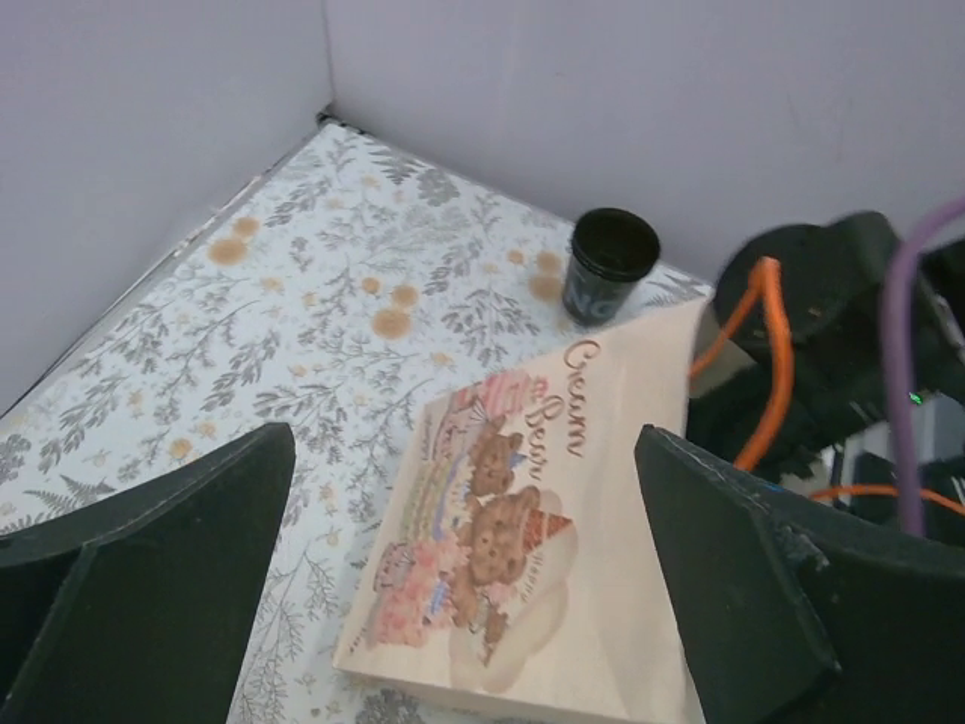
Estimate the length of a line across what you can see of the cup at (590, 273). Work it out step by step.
Actual size ~ 11.9 cm
Opposite edges: (564, 307), (637, 216)
Apparent size = sqrt((637 - 564)**2 + (307 - 216)**2) = 117 px
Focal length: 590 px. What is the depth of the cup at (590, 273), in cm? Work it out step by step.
Depth = focal length * actual size / apparent size = 590 * 11.9 / 117 = 60.0 cm
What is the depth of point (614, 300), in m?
0.602
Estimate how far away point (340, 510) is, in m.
0.513
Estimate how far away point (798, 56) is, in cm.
53.8
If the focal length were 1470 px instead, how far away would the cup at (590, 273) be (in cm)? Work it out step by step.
Depth = focal length * actual size / apparent size = 1470 * 11.9 / 117 = 149.5 cm
